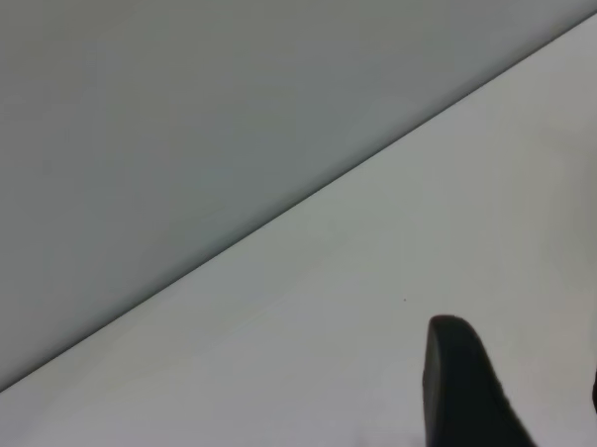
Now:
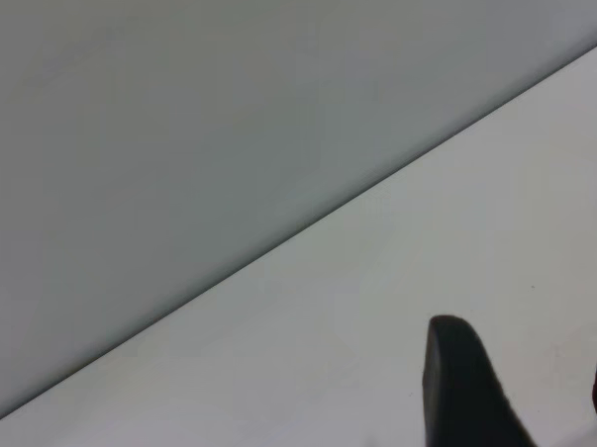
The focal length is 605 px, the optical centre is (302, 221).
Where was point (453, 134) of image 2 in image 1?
[423, 122]
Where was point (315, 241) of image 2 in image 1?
[289, 227]
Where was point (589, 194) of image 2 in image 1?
[550, 178]
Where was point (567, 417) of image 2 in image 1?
[528, 389]
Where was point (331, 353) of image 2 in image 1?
[305, 333]
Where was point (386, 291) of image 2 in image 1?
[358, 273]
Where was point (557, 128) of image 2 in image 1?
[521, 115]
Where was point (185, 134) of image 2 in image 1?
[160, 121]
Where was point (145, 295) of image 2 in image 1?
[123, 280]
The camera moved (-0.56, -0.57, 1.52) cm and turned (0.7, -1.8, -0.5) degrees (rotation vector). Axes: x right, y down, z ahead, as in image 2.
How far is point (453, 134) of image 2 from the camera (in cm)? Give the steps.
In image 1: (423, 122)
Lens distortion: small
Corrected for the turn = (423, 122) rotated by (-0.7, 1.8, 0.5) degrees = (443, 130)
Shift in x = 443 − 453 = -10 px
Pixels from centre = 443 − 302 = 141 px
Depth = (focal length × move right − pixels from centre × move ahead) / shift = (605 × (-0.56) − 141 × 1.52) / (-10) = (-338.8 − 214.32) / (-10) = -553.12 / (-10) = 55.3 cm
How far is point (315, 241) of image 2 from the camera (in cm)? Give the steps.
In image 1: (289, 227)
Lens distortion: small
Corrected for the turn = (289, 227) rotated by (-0.7, 1.8, 0.5) degrees = (308, 234)
Shift in x = 308 − 315 = -7 px, too small to triangulate
Depth ≈ 51.5 cm
